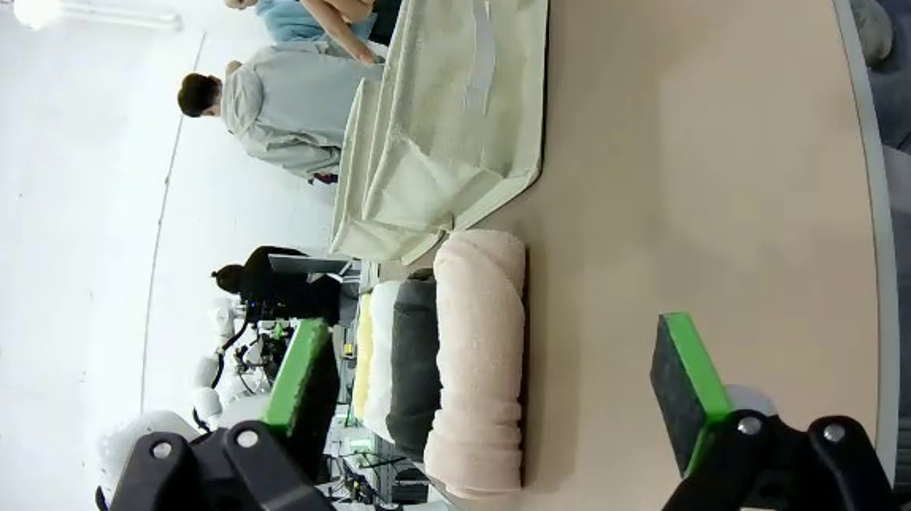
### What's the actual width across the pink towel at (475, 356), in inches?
2.6in

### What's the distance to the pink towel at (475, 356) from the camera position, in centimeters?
42.7cm

